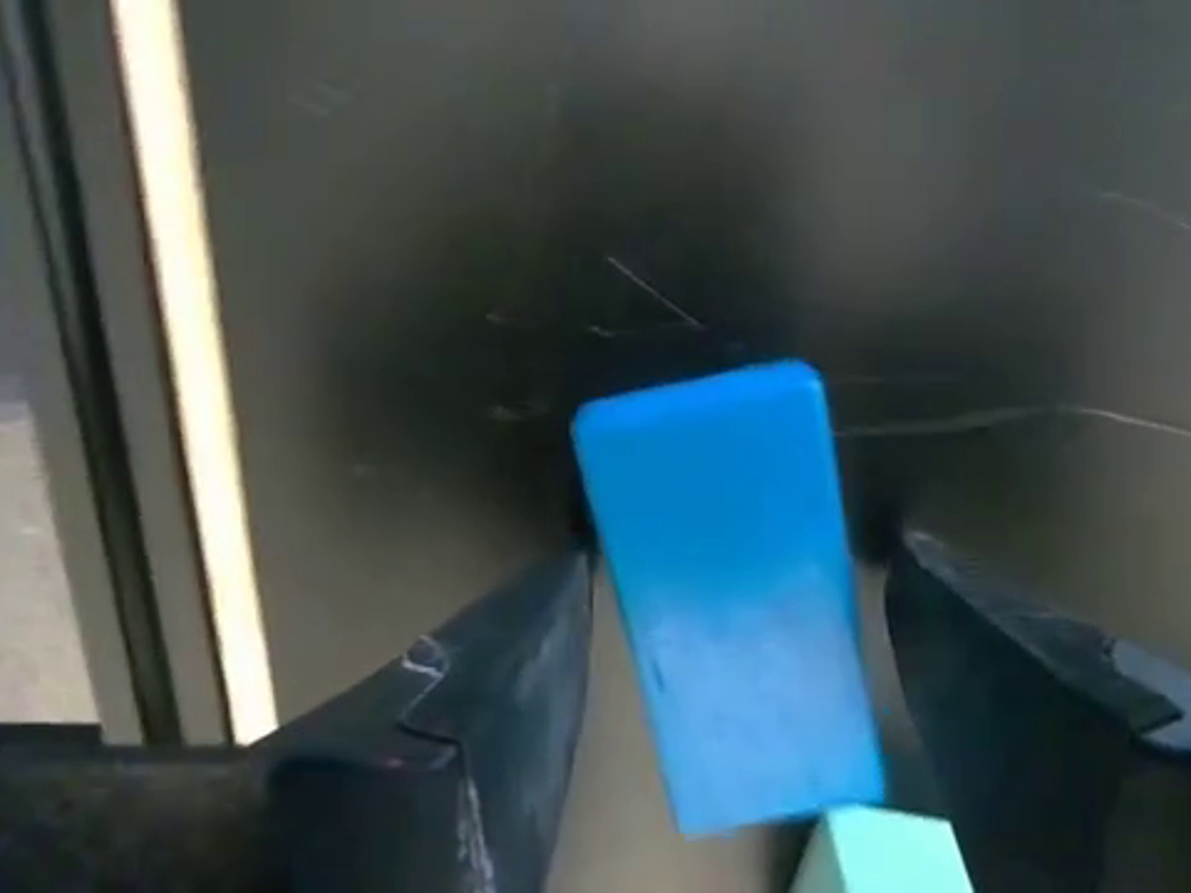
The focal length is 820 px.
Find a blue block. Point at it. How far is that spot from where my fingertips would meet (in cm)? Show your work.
Where the fingertips would meet: at (764, 586), depth ~ 10.9 cm
Blue block: at (715, 591), depth ~ 9.9 cm
Forward = object depth - fingertip depth = 9.9 - 10.9 = -1.0 cm
Right of the fingertips ~ -0.7 cm
Down from the fingertips ~ -0.1 cm
Total distance = sqrt(forward**2 + right**2 + down**2) = sqrt((-1.0)**2 + (-0.7)**2 + (-0.1)**2) = 1.2 cm
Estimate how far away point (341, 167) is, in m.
0.101
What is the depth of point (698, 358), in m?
0.108
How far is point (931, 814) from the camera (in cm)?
13.2
